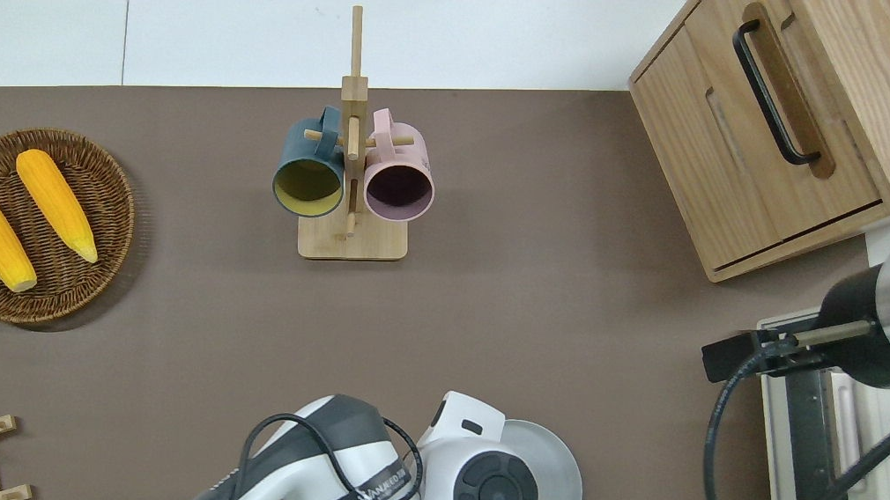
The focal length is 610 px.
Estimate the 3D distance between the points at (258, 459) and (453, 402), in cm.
22.6
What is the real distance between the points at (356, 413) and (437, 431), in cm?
13.7
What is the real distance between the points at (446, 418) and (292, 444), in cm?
19.1
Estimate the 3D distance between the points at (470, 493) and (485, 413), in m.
0.18
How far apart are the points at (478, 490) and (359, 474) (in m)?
0.09
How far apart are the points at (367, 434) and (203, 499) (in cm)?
13.0
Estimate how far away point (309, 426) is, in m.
0.47
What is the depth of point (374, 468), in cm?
47.1
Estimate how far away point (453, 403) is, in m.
0.61
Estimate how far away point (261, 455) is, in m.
0.46
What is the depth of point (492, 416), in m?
0.61
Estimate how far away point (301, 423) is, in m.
0.47
